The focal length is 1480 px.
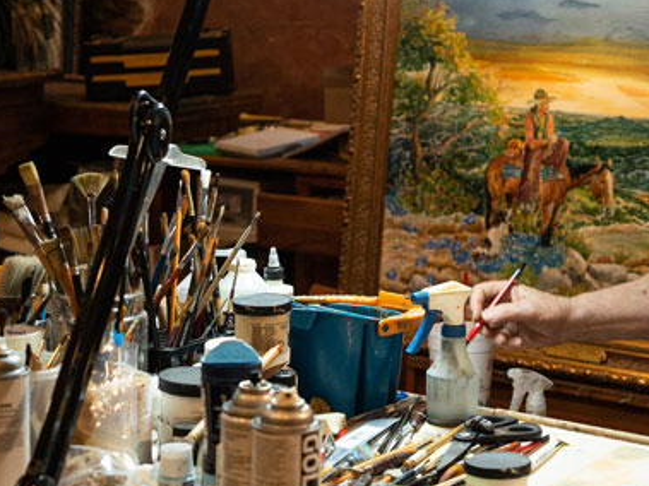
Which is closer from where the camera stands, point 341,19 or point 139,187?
point 139,187

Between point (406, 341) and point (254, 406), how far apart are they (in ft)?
2.74

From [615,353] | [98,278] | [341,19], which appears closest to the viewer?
[98,278]

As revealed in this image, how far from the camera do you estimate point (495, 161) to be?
375 cm

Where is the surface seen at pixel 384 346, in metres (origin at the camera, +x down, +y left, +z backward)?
(0.16, -0.09, -2.24)

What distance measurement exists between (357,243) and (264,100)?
3.90 feet

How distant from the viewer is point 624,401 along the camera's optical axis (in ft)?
11.7

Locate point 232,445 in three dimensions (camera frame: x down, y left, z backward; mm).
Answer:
(235, 107, -1714)

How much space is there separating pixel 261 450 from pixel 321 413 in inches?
20.6

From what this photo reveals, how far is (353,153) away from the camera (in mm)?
3884

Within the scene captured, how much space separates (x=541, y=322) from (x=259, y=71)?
8.49 ft

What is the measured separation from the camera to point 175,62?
6.56 feet

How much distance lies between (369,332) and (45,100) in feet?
9.78

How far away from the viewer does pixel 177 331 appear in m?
2.19

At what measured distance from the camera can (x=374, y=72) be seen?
3.83m

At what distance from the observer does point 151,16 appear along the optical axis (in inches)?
202

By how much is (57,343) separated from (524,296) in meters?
0.83

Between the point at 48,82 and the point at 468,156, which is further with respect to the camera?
the point at 48,82

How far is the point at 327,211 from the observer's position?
4154 millimetres

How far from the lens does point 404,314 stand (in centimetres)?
227

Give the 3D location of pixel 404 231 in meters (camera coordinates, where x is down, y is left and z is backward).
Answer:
(-0.03, -0.21, -3.85)

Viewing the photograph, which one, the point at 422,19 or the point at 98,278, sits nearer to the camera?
the point at 98,278

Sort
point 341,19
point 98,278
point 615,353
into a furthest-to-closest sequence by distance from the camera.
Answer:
1. point 341,19
2. point 615,353
3. point 98,278
